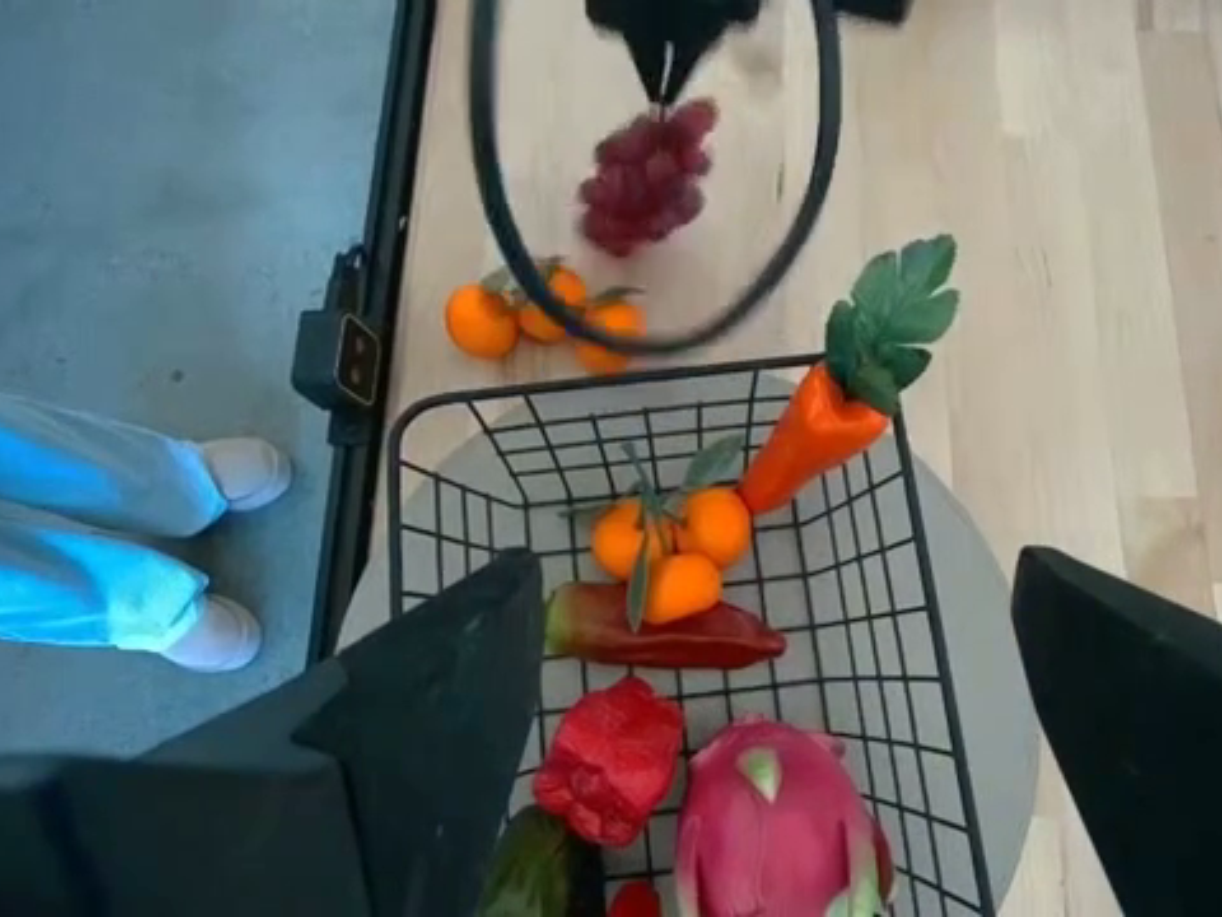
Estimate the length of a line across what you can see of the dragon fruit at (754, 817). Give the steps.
True span ≈ 8.3 cm
Opposite edges: (681, 817), (871, 817)
Apparent span = 871 - 681 = 190 px
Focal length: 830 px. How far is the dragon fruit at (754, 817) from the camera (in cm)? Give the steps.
Depth = focal length * true span / apparent span = 830 * 8.3 / 190 = 36.3 cm
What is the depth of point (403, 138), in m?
0.542
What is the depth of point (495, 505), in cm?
47.5
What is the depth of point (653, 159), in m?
0.431
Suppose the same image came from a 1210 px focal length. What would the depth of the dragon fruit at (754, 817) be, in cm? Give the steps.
Depth = focal length * true span / apparent span = 1210 * 8.3 / 190 = 52.9 cm
